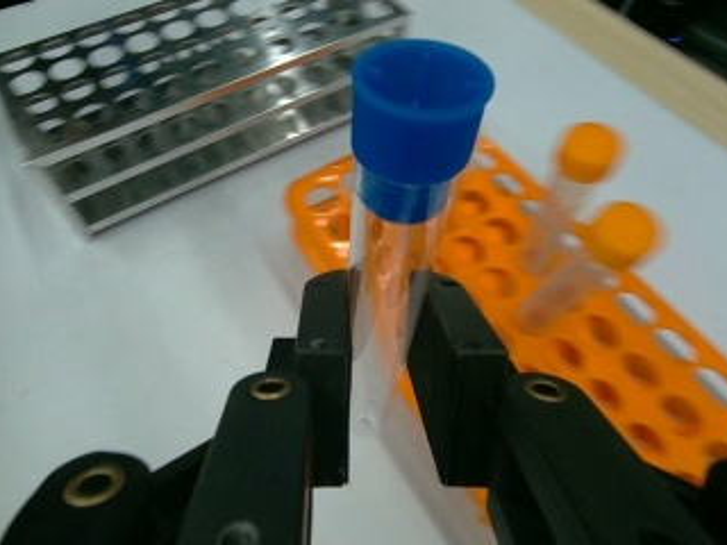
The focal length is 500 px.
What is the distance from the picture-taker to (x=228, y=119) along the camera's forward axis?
11.98 inches

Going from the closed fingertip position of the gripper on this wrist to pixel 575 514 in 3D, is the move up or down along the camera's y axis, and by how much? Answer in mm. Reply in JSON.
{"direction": "down", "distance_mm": 17}

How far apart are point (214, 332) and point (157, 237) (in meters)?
0.080

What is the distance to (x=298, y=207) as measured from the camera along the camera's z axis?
10.32 inches

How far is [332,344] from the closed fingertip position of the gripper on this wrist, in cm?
3.8

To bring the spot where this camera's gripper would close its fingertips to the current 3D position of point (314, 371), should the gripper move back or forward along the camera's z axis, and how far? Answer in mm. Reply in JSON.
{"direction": "back", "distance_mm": 39}

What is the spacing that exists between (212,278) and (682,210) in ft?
1.000

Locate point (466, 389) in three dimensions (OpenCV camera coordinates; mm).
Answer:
(15, 17, 74)

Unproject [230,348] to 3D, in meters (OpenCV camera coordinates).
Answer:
(-0.074, 0.042, 0.270)

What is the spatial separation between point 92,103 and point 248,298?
13.9cm

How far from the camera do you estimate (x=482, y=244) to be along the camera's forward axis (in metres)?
0.255

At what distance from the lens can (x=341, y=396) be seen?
0.075m

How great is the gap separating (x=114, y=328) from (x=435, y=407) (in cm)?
24.5

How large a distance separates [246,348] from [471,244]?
0.134 m

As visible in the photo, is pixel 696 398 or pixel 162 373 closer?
pixel 696 398

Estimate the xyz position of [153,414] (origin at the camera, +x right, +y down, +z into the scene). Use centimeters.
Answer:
(-11.0, 7.4, 25.0)

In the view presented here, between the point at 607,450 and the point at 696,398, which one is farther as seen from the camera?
the point at 696,398

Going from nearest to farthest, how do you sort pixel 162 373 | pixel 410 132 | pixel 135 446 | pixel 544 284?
pixel 410 132 → pixel 544 284 → pixel 135 446 → pixel 162 373

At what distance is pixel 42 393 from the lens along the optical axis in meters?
0.252

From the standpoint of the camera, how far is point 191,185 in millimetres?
318

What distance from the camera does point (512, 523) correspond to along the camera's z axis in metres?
0.067

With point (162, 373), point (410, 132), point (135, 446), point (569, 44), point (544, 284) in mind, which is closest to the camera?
point (410, 132)

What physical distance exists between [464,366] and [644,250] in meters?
0.112

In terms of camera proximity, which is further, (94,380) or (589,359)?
(94,380)

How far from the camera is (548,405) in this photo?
66 millimetres

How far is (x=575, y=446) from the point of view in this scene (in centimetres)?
5.8

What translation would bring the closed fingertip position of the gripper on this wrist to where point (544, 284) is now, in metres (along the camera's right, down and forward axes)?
(0.072, -0.001, 0.094)
